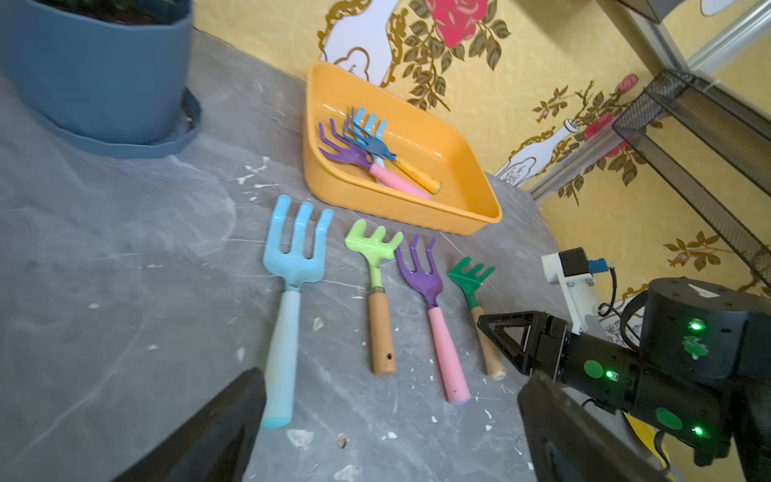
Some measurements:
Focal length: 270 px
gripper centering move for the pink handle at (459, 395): Right by 7.8 centimeters and down by 19.2 centimeters.
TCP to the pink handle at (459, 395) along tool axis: 12.5 centimeters.
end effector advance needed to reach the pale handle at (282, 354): 9.7 centimeters.
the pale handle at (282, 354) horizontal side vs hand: Left.
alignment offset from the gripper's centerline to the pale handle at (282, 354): Left by 8.8 centimeters and down by 9.9 centimeters.
